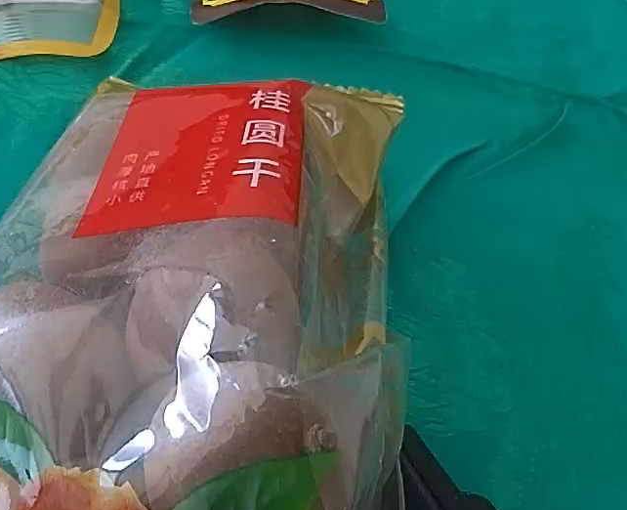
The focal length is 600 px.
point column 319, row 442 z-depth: 6.9 cm
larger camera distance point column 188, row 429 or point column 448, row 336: point column 448, row 336
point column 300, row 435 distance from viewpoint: 6.7 cm
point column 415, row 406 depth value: 12.8 cm
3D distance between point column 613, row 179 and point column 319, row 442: 16.8 cm
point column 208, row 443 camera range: 6.3 cm
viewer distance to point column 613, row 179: 19.1 cm
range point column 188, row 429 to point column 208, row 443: 0.3 cm
